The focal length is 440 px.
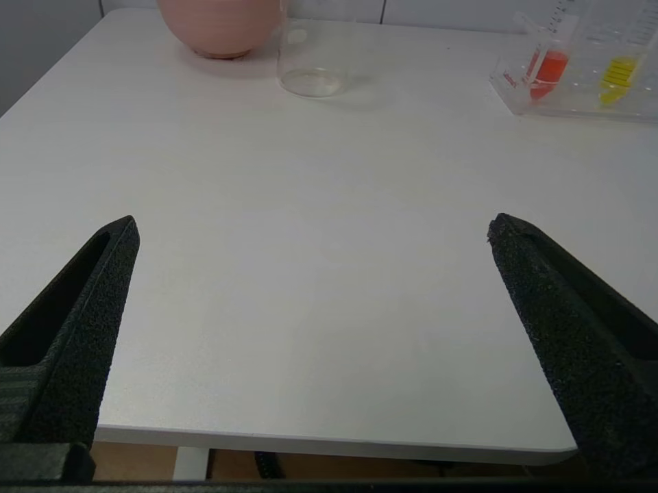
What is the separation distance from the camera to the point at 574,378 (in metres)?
0.090

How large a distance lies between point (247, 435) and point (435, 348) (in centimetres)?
11.4

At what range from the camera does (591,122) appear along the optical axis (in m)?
0.465

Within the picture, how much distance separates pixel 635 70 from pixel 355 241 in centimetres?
38.2

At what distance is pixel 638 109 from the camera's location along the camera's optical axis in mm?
485

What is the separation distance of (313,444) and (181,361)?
8.0 cm

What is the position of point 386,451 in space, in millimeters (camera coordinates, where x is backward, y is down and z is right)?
(-216, 99, 27)

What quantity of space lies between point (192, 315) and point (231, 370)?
0.141 feet

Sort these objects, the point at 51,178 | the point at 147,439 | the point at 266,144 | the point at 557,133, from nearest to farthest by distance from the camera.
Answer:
the point at 147,439 → the point at 51,178 → the point at 266,144 → the point at 557,133

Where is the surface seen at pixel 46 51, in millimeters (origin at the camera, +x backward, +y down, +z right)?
(-643, -308, -443)

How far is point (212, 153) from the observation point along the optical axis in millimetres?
364

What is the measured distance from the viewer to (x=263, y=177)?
349mm

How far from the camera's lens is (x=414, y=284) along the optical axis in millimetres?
289

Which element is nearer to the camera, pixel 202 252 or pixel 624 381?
pixel 624 381

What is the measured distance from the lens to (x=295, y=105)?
43.3 cm

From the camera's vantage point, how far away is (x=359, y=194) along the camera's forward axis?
346 millimetres

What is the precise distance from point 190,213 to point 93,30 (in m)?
0.375

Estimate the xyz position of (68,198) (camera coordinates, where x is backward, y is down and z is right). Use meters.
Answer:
(-0.307, -0.036, -0.193)

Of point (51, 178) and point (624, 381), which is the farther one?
point (51, 178)

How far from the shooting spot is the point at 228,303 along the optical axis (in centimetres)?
25.9

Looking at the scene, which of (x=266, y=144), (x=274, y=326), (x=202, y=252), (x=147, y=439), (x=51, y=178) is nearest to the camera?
(x=147, y=439)

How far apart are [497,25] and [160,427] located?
0.683 metres

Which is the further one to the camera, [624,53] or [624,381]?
[624,53]
